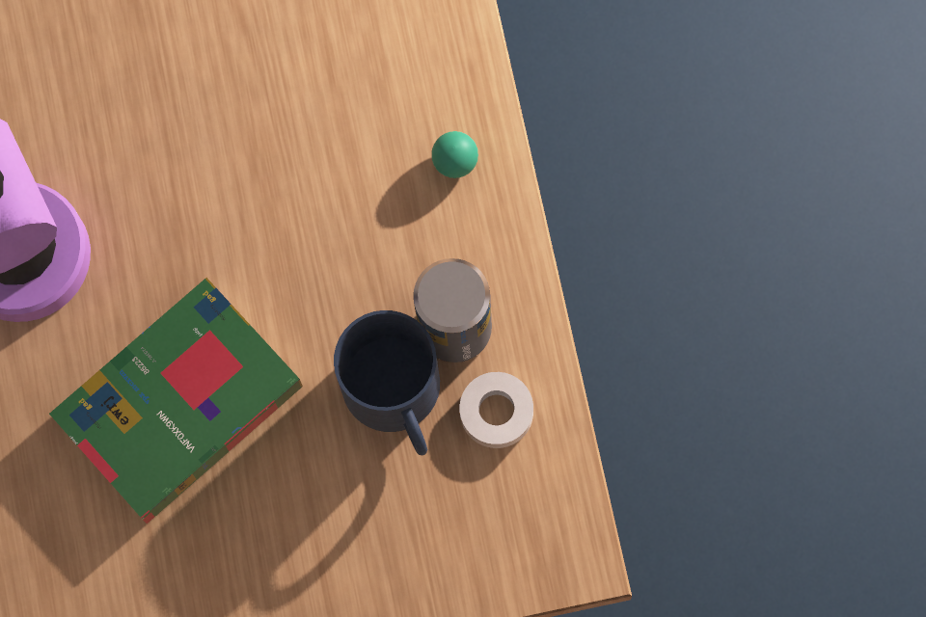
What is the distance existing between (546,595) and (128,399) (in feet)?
1.341

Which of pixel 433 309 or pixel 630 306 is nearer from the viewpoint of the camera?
pixel 433 309

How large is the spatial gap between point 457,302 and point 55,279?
1.237ft

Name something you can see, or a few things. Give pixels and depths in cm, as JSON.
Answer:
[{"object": "book", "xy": [177, 400], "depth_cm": 214.8}]

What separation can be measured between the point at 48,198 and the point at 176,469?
0.278 m

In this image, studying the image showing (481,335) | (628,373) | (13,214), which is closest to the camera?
(13,214)

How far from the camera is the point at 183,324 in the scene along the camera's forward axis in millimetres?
2165

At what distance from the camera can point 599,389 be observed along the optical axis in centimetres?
295.4

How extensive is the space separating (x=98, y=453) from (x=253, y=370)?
154 mm

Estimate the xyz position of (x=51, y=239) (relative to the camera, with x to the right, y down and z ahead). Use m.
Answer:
(-0.350, -0.059, 2.056)

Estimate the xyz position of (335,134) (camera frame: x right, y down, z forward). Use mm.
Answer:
(-118, -161, 2239)

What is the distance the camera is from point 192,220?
7.290ft

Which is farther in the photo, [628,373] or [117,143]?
[628,373]

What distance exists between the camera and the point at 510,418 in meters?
2.150

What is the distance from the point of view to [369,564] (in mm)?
2140

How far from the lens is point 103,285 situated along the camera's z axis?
220.9cm

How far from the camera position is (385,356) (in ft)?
7.159

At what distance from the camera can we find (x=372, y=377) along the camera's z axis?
2178mm
